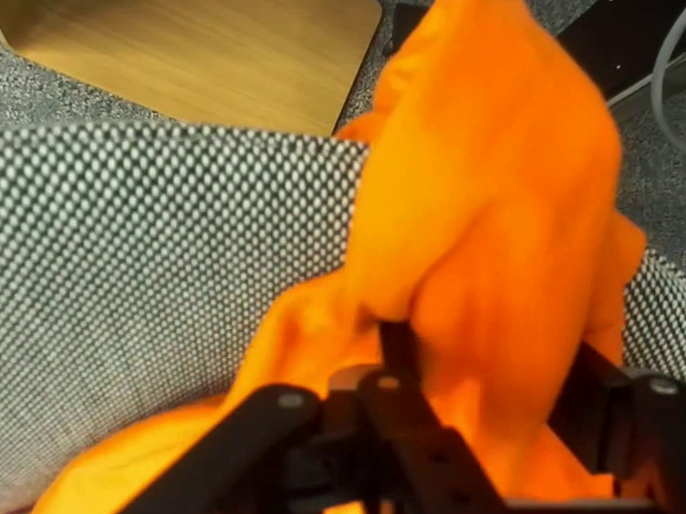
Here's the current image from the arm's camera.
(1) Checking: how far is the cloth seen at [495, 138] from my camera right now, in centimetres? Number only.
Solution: 13.6
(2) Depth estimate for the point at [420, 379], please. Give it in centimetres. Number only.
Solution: 14.4
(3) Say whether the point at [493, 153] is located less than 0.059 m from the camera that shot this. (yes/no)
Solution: No.
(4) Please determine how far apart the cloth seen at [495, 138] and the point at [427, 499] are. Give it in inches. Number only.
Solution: 3.0
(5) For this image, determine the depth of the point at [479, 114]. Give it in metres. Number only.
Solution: 0.136
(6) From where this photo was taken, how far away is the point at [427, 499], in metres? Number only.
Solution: 0.087
